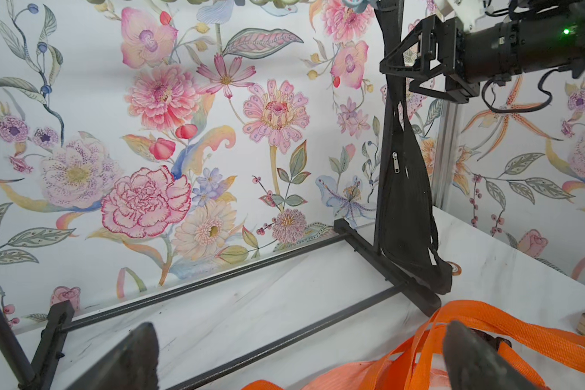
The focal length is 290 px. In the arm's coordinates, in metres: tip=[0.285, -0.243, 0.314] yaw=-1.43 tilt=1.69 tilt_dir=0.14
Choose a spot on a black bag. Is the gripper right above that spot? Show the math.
Black bag: pixel (407, 238)
Going straight down, the gripper lands: below the image
Offset right in the image ~ 0.181 m
Offset up in the image ~ 0.365 m
Image right, in the arm's axes = (cos(yaw), sin(yaw)) = (cos(-1.43), sin(-1.43)) = (0.140, -0.990)
Image up, in the arm's axes = (-sin(yaw), cos(yaw)) = (0.990, 0.140)
Move = offset right * image right + offset up * image up = 0.181 * (0.140, -0.990) + 0.365 * (0.990, 0.140) = (0.387, -0.128) m
New position = tip + move = (0.285, -0.243) + (0.387, -0.128) = (0.672, -0.371) m
Distance to move = sqrt(0.387**2 + (-0.128)**2) = 0.408 m
Lined up (within 0.02 m)? 0.408 >= 0.02, so no
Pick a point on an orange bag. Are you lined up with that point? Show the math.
Orange bag: pixel (382, 388)
Going straight down, the gripper lands: below the image
Offset right in the image ~ 0.092 m
Offset up in the image ~ 0.172 m
Image right, in the arm's axes = (cos(yaw), sin(yaw)) = (cos(-1.43), sin(-1.43)) = (0.140, -0.990)
Image up, in the arm's axes = (-sin(yaw), cos(yaw)) = (0.990, 0.140)
Move = offset right * image right + offset up * image up = 0.092 * (0.140, -0.990) + 0.172 * (0.990, 0.140) = (0.183, -0.067) m
New position = tip + move = (0.285, -0.243) + (0.183, -0.067) = (0.468, -0.310) m
Distance to move = sqrt(0.183**2 + (-0.067)**2) = 0.195 m
Lined up (within 0.02 m)? 0.195 >= 0.02, so no
